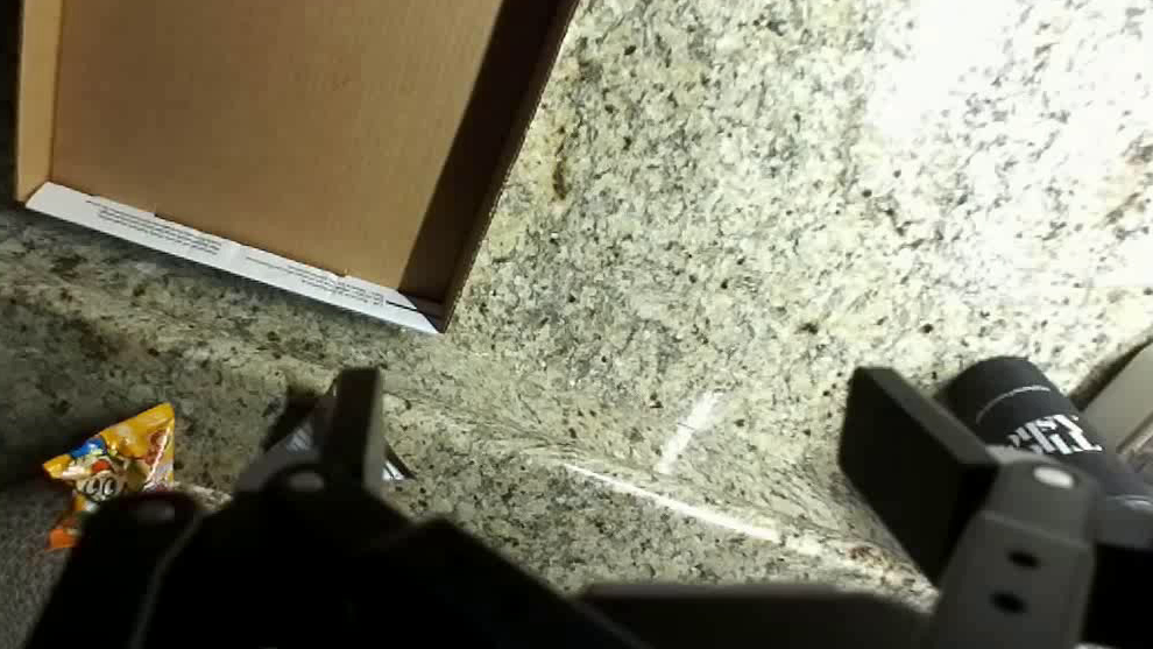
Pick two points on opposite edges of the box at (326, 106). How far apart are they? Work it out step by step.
True size ≈ 34.7 cm
Edges: (20, 96), (531, 113)
Apparent size = √((531 − 20)² + (113 − 96)²) = 511 px
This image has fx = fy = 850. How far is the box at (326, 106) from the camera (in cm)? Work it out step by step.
Depth = focal length × true size ÷ apparent size = 850 × 34.7 ÷ 511 = 57.7 cm
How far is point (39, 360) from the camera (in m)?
0.591
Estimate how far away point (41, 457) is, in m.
0.637
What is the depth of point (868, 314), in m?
0.679
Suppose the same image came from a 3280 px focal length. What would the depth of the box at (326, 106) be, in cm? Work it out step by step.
Depth = focal length × true size ÷ apparent size = 3280 × 34.7 ÷ 511 = 222.7 cm
